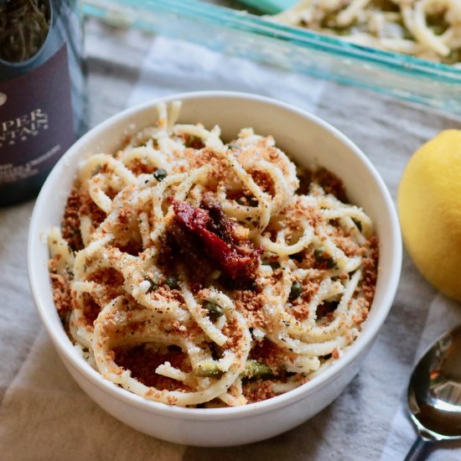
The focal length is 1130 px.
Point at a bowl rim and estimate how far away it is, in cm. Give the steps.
Pixel: (253, 407)
Opposite edges: (29, 284), (399, 264)
Size in the image = √((399 − 29)² + (284 − 264)²) = 371 px
True size ≈ 13.6 cm
Distance from the camera = focal length × true size / size in the image = 1130 × 13.6 / 371 = 41.4 cm
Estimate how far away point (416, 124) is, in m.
0.58
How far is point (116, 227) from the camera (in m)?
0.45
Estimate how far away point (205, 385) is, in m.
0.42
